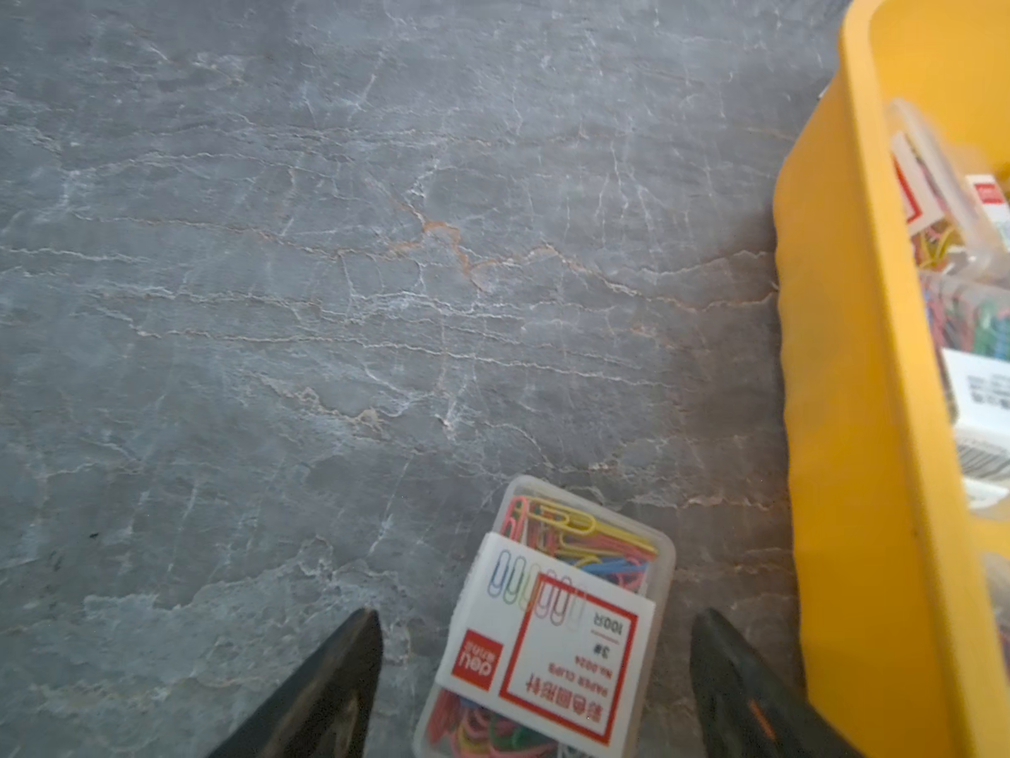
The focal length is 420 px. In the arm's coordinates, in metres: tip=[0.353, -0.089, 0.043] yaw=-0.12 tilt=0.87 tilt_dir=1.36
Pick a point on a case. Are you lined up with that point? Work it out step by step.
Case: at (548, 629)
Spot straight below the gripper: (531, 617)
Offset right in the picture ≈ 0.004 m
Offset up in the picture ≈ -0.003 m
Picture right, in the arm's axes = (cos(yaw), sin(yaw)) = (cos(-0.12), sin(-0.12)) = (0.993, -0.120)
Picture up, in the arm's axes = (-sin(yaw), cos(yaw)) = (0.120, 0.993)
Move = offset right × picture right + offset up × picture up = 0.004 × (0.993, -0.120) + (-0.003) × (0.120, 0.993) = (0.004, -0.003) m
New position = tip + move = (0.353, -0.089) + (0.004, -0.003) = (0.357, -0.092) m
Length of the move = √(0.004² + (-0.003)²) = 0.005 m
Lined up (within 0.02 m)? 0.005 < 0.02, so yes
